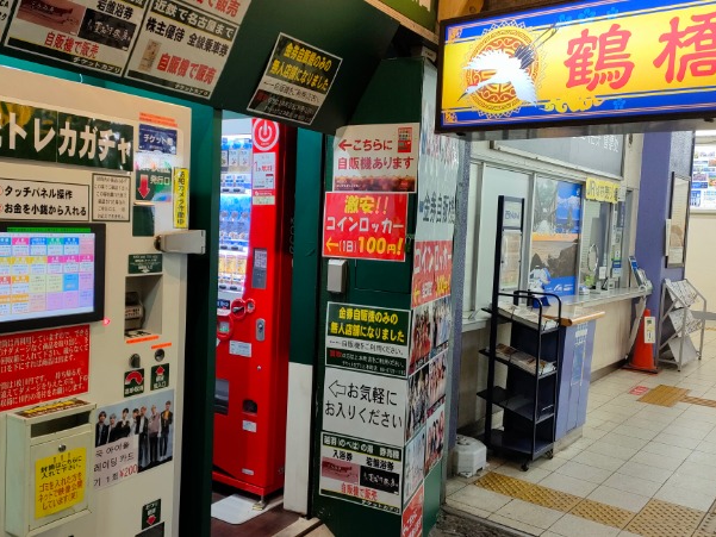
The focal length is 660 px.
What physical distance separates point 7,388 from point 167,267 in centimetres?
73

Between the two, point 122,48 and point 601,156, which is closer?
point 122,48

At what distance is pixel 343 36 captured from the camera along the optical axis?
121 inches

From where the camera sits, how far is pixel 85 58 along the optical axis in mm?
2185

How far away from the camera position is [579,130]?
9.57 ft

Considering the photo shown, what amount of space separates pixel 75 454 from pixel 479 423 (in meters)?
3.98

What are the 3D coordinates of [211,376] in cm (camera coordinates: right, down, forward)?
(-64, 47, 286)

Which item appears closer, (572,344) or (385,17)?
(385,17)

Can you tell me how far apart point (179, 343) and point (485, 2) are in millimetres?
2738

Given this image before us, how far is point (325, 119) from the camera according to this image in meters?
3.43

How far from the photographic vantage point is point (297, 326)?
3878 mm

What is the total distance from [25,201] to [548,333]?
4.17 meters

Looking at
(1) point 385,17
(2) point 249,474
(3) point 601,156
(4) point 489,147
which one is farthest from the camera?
(3) point 601,156

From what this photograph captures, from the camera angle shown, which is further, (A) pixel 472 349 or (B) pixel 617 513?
(A) pixel 472 349

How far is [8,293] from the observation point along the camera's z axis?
1988mm

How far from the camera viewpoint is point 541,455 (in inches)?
203

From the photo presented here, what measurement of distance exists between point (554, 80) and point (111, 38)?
5.86ft

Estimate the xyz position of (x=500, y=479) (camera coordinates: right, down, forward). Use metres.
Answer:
(1.04, 1.53, 4.81)

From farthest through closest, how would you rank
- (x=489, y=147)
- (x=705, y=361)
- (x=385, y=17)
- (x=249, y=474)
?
(x=705, y=361) > (x=489, y=147) > (x=249, y=474) > (x=385, y=17)

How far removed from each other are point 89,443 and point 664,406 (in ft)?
20.6

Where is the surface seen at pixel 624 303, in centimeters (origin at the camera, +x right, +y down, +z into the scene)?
(336, 44, 841)

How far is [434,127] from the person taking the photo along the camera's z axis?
3.41 meters

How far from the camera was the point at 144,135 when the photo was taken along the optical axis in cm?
241
